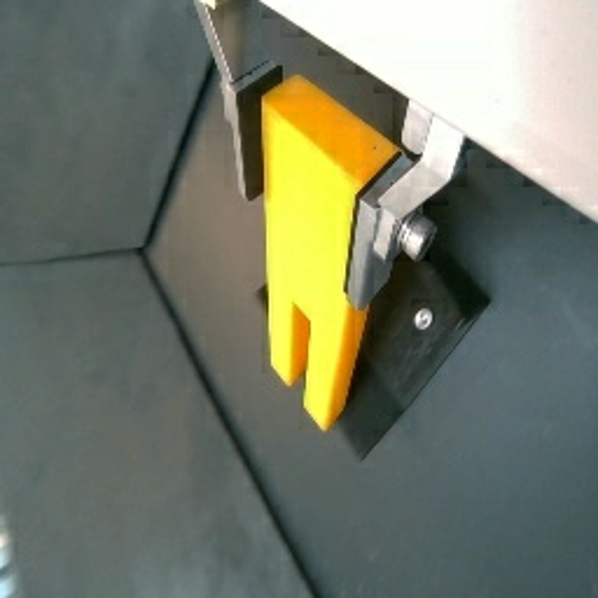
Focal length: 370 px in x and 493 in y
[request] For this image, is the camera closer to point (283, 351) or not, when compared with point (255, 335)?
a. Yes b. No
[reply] a. Yes
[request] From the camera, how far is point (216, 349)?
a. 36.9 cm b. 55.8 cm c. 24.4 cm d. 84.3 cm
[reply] a. 36.9 cm
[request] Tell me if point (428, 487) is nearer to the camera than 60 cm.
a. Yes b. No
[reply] a. Yes
